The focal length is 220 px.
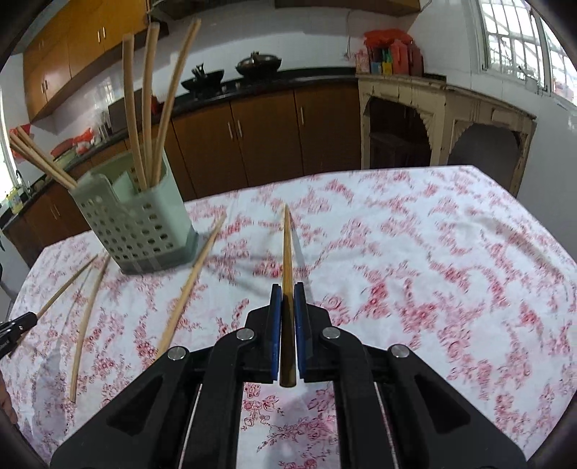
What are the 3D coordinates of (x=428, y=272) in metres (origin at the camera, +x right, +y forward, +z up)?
(0.148, 0.200, -0.040)

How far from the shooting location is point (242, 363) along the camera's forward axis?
67 mm

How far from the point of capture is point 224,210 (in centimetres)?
33.3

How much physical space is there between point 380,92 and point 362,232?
0.982 metres

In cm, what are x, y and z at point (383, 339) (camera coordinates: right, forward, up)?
(7.9, 15.7, -8.6)

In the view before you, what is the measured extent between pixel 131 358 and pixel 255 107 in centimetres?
131.6

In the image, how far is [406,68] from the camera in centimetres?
115.1

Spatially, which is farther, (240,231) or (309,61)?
(309,61)

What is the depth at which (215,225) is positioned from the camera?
0.307 metres

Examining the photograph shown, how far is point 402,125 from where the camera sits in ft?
4.140

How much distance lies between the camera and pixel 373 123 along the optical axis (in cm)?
119.2

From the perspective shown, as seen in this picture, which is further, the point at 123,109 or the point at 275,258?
the point at 123,109

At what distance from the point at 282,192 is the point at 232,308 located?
21.2 centimetres

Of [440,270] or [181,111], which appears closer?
[440,270]

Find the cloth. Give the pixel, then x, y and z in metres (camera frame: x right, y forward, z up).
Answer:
[231,306], at (-0.055, 0.202, -0.069)

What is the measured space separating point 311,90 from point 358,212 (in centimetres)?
116.1

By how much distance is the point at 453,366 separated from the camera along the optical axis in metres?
0.120

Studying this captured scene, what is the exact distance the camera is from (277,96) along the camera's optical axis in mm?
1120
